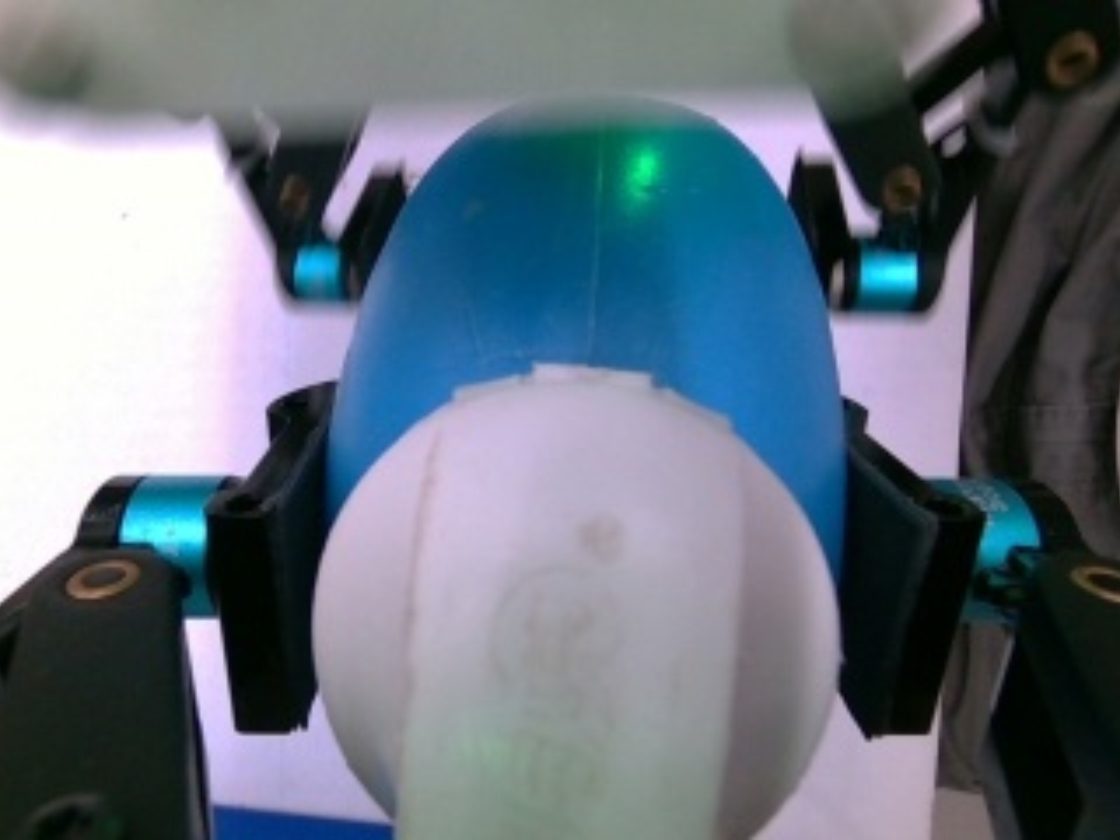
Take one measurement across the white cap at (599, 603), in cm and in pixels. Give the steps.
Real size: about 4.7 cm
Edge pixels: (316, 603), (834, 603)
Size in the image = 834 - 316 = 518 px
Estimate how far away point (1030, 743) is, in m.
0.07
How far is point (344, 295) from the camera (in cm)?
15.3
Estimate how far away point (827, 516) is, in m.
0.08
